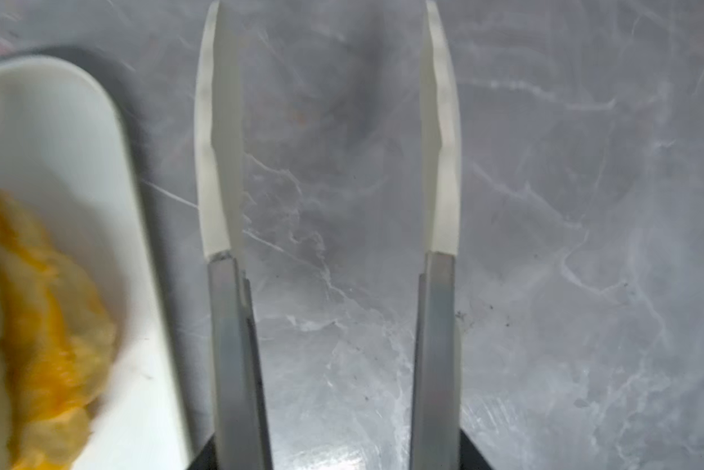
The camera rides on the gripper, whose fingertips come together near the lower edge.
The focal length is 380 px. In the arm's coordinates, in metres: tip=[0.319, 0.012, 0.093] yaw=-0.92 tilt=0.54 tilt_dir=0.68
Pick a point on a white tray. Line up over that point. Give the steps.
White tray: at (16, 123)
Where the gripper would land: (335, 360)
Error right in the picture ≈ -0.144 m
Error up in the picture ≈ 0.102 m
Picture right, in the arm's axes = (cos(yaw), sin(yaw)) = (cos(-0.92), sin(-0.92)) = (0.606, -0.796)
Picture up, in the arm's axes = (-sin(yaw), cos(yaw)) = (0.796, 0.606)
Move = error right × picture right + error up × picture up = -0.144 × (0.606, -0.796) + 0.102 × (0.796, 0.606) = (-0.006, 0.176) m
Goal = tip + move = (0.319, 0.012) + (-0.006, 0.176) = (0.313, 0.188) m
Distance to move = √((-0.006)² + 0.176²) = 0.176 m
Lined up before the move (within 0.02 m)? 0.176 ≥ 0.02, so no
